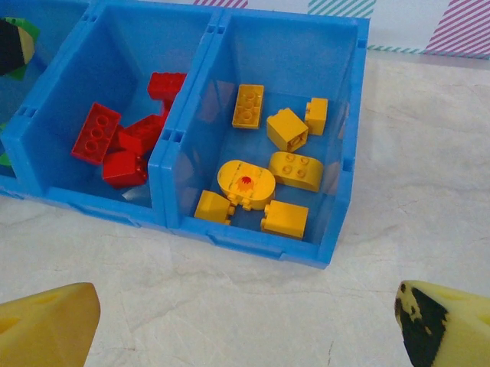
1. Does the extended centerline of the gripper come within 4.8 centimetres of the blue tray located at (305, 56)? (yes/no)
no
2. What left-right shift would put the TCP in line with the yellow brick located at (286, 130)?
right: 5 centimetres
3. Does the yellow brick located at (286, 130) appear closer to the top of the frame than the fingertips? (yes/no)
yes
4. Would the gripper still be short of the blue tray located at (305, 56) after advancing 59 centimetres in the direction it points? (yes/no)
no
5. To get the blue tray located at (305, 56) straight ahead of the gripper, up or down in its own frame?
up
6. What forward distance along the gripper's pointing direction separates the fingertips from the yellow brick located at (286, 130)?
27 centimetres
